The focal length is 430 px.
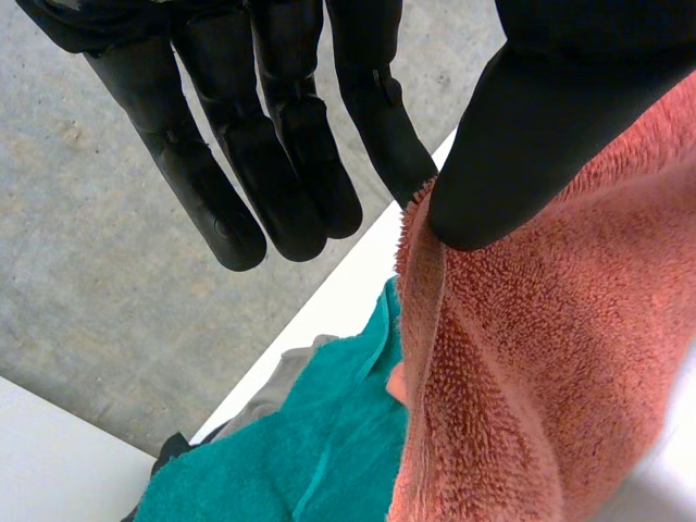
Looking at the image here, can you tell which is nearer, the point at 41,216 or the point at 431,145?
the point at 41,216

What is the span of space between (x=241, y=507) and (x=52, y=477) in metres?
0.401

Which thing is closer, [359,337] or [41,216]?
[359,337]

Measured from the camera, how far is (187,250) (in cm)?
63.0

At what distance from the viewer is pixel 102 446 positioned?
2.022ft

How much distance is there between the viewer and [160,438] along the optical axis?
0.671 m

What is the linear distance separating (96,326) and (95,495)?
223 mm

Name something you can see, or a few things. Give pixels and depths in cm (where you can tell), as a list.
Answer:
- green cloth (295, 458): 34.0 cm
- orange towel (522, 371)

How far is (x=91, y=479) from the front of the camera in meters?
0.572

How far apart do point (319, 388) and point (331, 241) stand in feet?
1.189

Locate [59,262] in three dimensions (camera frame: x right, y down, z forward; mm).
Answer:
(-395, -3, 578)

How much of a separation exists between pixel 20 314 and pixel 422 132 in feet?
2.166

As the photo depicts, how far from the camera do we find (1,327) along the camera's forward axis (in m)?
0.570

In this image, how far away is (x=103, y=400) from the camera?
0.630 meters

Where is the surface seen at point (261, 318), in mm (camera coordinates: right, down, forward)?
(-142, 87, 692)

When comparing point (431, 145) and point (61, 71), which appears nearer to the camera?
point (61, 71)

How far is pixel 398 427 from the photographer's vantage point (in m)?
0.296

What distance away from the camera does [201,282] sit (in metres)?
0.646
